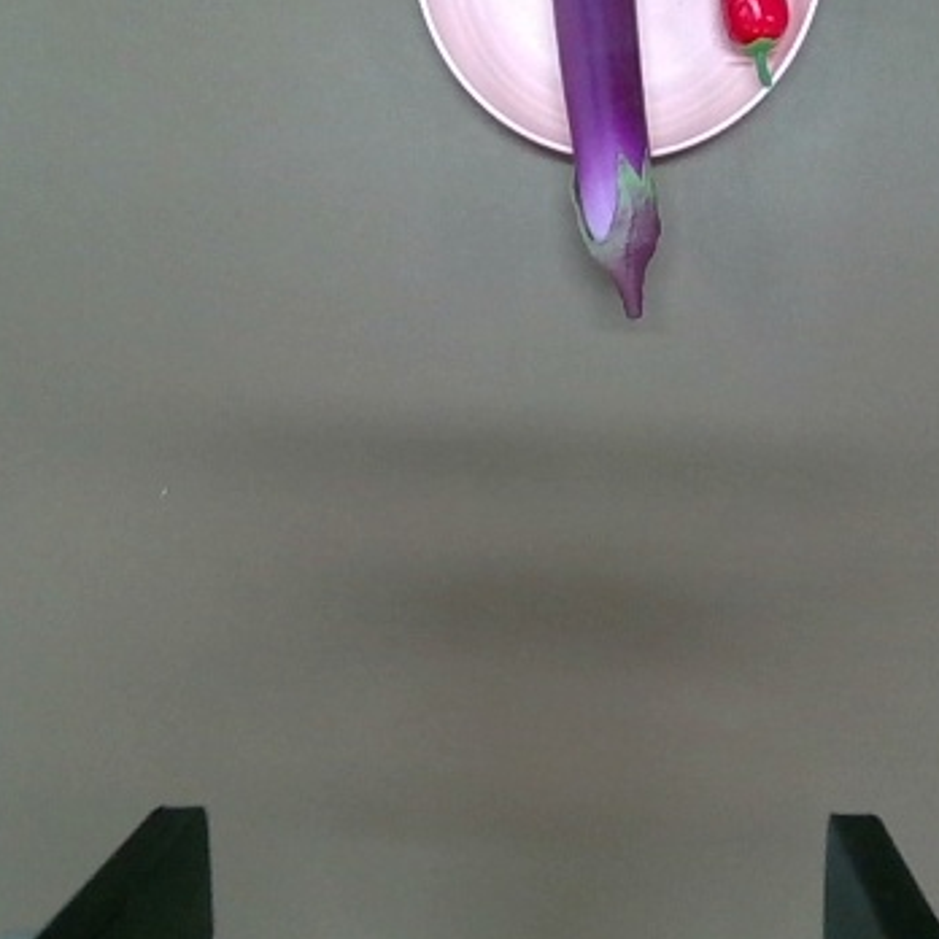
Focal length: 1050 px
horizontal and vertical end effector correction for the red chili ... Right: 9.0 cm and up: 23.9 cm.
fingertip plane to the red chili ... 35.8 cm.
